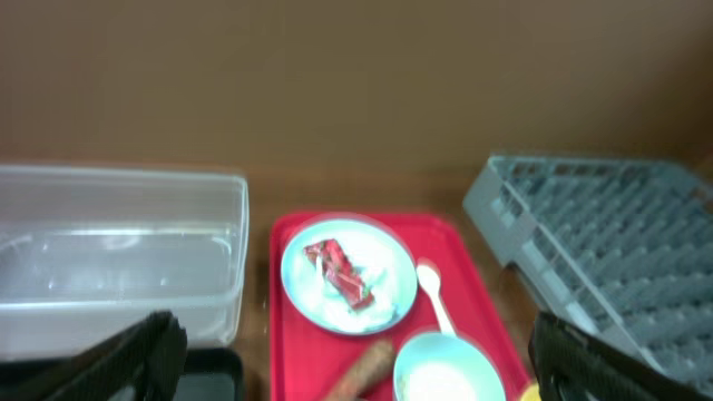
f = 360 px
**How far off is the spot at pixel (536, 23) from whoever took this picture? Reply in plain English.**
Roughly 56.0 centimeters.

**distance from camera to the spot at pixel (70, 260)? Reply in plain English.**
The spot at pixel (70, 260) sits about 43.6 centimeters away.

**From the camera, how far is the spot at pixel (646, 255)? Reply in plain English.**
Somewhere near 60.4 centimeters.

**How distant is the spot at pixel (70, 260) from the spot at pixel (462, 364)? Reply in plain English.**
I get 48.3 centimeters.

